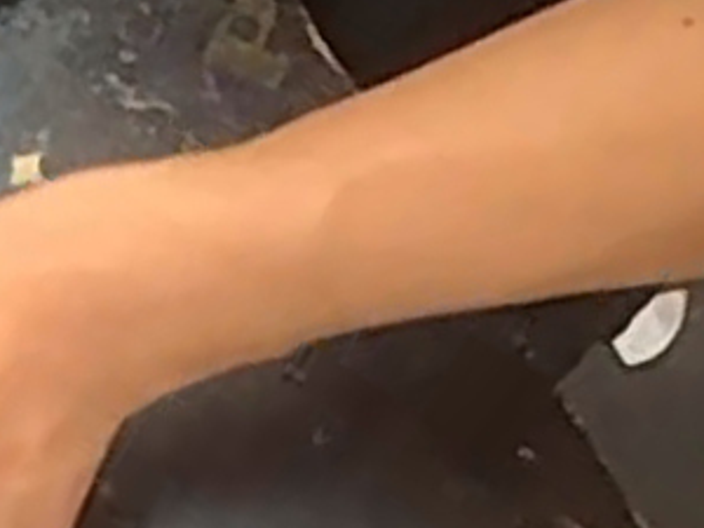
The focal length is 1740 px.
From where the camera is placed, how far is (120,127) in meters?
0.540

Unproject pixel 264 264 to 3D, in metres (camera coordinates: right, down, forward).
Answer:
(-0.020, 0.000, 0.395)

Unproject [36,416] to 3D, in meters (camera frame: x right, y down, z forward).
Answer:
(-0.072, 0.035, 0.395)

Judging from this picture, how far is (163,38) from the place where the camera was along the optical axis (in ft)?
1.813

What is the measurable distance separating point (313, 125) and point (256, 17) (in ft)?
0.514

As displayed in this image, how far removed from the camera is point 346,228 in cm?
39.1

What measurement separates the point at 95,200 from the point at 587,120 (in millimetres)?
110

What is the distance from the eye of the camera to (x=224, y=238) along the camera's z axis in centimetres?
39.2

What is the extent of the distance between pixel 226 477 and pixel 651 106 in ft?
0.604

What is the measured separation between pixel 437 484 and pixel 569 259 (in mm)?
133

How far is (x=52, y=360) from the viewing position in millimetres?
391

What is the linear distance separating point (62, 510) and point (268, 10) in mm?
205

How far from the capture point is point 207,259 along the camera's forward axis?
39.2 cm

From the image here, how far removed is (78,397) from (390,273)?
0.077m

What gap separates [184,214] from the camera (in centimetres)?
39.2

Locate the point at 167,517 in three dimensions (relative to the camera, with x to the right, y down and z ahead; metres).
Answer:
(-0.053, 0.073, 0.504)

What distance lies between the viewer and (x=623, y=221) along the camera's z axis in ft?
1.291

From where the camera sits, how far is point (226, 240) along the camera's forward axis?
392 millimetres
